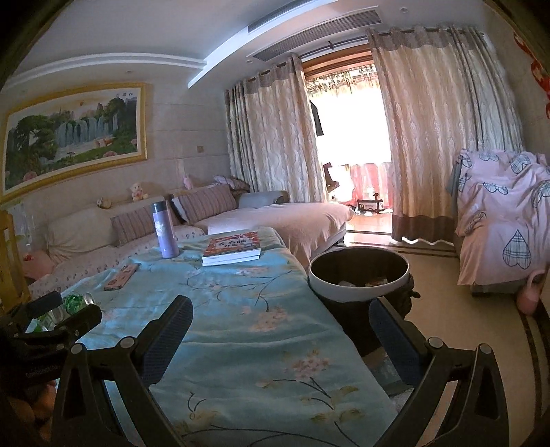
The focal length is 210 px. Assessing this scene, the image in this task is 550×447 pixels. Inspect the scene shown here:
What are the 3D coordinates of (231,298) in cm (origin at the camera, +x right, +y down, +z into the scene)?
(-8.2, 11.0, 35.4)

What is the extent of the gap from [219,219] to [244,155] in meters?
1.21

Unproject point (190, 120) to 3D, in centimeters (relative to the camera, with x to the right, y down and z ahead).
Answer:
(-118.6, -155.8, 237.4)

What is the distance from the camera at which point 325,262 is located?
0.44 metres

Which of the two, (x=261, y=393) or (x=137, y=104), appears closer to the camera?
(x=261, y=393)

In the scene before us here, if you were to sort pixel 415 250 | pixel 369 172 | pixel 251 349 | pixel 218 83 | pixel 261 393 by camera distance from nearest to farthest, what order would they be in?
pixel 261 393 → pixel 251 349 → pixel 415 250 → pixel 218 83 → pixel 369 172

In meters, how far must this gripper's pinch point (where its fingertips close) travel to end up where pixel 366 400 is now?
0.14

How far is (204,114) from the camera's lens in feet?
8.26

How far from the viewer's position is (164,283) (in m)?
0.45

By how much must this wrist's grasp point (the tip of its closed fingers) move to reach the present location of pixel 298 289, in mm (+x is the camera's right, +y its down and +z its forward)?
(33, 56, 225)

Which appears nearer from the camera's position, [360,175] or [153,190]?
[153,190]

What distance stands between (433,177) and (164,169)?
2.87 m

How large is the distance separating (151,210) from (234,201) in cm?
101.3

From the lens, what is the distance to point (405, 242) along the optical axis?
1765 millimetres

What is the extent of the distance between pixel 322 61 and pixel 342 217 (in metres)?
1.78

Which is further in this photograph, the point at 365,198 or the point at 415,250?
the point at 365,198

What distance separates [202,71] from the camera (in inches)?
77.28

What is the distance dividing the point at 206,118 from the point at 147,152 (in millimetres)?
1022

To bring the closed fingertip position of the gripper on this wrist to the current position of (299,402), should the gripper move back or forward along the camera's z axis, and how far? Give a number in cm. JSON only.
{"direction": "forward", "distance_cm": 2.1}

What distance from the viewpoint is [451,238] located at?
4.759ft

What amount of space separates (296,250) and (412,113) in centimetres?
162.6

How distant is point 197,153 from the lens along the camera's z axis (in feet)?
8.34

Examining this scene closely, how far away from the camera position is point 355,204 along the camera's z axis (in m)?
3.38

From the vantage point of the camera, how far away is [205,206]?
7.213ft

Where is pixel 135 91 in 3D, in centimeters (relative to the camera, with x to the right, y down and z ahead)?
(-172.7, -173.9, 167.0)

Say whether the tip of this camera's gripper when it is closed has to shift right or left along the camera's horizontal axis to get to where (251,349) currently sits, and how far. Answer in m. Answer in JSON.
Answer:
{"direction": "left", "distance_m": 0.035}

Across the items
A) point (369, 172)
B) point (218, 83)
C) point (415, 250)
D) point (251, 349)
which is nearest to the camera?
point (251, 349)
